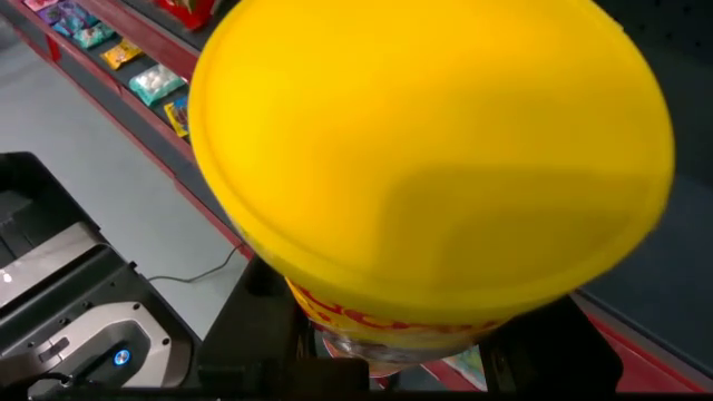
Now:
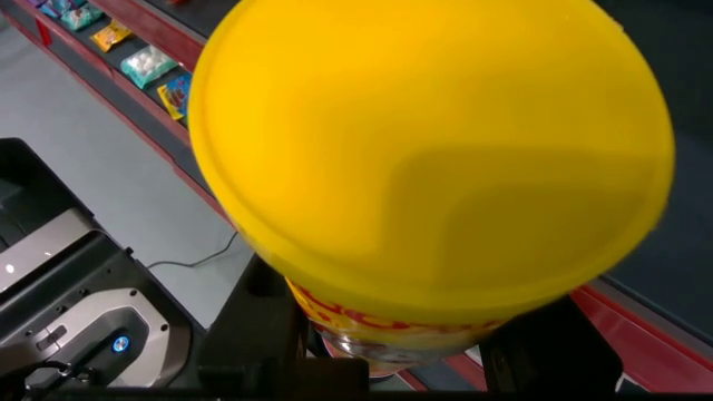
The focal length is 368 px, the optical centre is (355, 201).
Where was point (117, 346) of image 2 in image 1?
[118, 360]
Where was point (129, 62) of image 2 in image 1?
[138, 80]
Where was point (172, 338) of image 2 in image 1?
[173, 352]
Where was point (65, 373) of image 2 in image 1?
[66, 385]
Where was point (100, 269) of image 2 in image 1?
[104, 282]
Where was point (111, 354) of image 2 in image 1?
[112, 367]
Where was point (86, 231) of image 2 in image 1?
[92, 244]
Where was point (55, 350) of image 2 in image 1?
[57, 362]
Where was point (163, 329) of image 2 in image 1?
[164, 343]
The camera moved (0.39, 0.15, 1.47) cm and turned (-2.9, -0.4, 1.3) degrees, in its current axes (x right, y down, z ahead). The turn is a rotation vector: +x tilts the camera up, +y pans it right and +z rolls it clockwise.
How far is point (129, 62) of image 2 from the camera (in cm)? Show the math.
In image 1: (138, 80)
Lens distortion: small
With the camera's turn undone = (138, 80) rotated by (2.9, 0.4, -1.3) degrees = (135, 65)
Shift in x = 135 - 129 = 6 px, too small to triangulate
Depth: about 96.4 cm
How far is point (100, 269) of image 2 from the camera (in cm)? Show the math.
In image 1: (104, 282)
Lens distortion: small
With the camera's turn undone = (104, 282) rotated by (2.9, 0.4, -1.3) degrees = (112, 268)
Shift in x = 112 - 100 = 12 px
Pixels from centre = 112 - 355 = -243 px
Depth = (focal length * move right - pixels from centre * move ahead) / shift = (368 * 0.39 - (-243) * 1.47) / 12 = (143.52 - (-357.21)) / 12 = 500.73 / 12 = 41.7 cm
